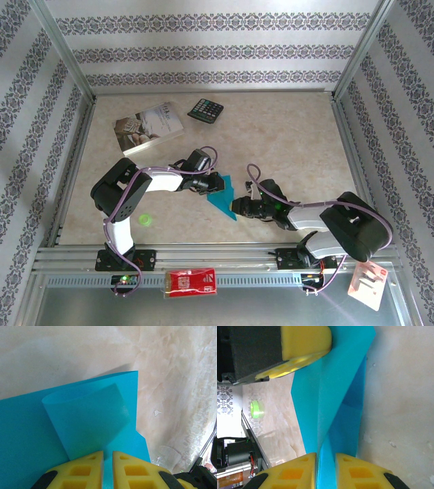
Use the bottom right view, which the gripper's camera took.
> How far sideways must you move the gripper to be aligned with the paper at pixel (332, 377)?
4mm right
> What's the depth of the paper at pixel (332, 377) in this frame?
97mm
